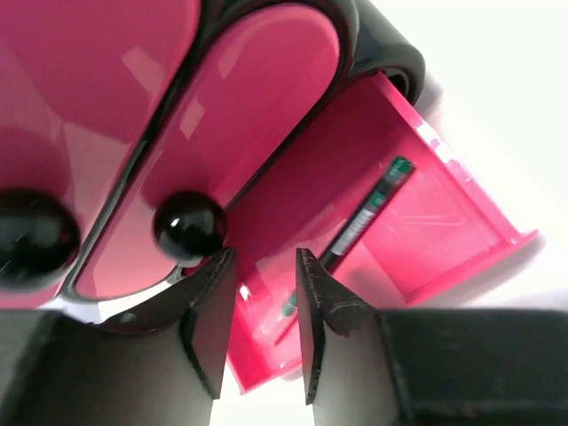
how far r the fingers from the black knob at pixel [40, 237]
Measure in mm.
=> 82
